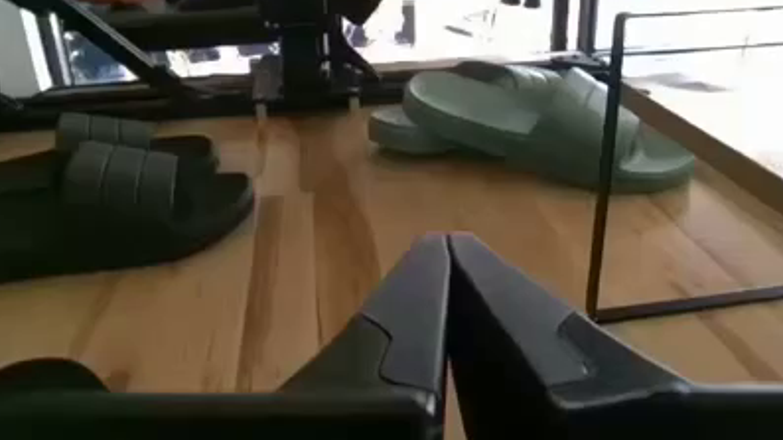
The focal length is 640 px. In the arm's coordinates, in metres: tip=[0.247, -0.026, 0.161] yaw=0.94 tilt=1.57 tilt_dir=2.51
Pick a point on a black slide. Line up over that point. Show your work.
Black slide: pixel (127, 210)
Spot straight below the gripper: below the picture
Gap right in the picture ≈ -0.195 m
Gap up in the picture ≈ 0.303 m
Picture right, in the arm's axes = (cos(yaw), sin(yaw)) = (cos(0.94), sin(0.94)) = (0.590, 0.808)
Picture up, in the arm's axes = (-sin(yaw), cos(yaw)) = (-0.808, 0.590)
Move = gap right × picture right + gap up × picture up = -0.195 × (0.590, 0.808) + 0.303 × (-0.808, 0.590) = (-0.360, 0.021) m
New position = tip + move = (0.247, -0.026) + (-0.360, 0.021) = (-0.113, -0.005) m
Distance to move = √((-0.360)² + 0.021²) = 0.361 m
Lined up before the move (within 0.02 m)? 0.361 ≥ 0.02, so no
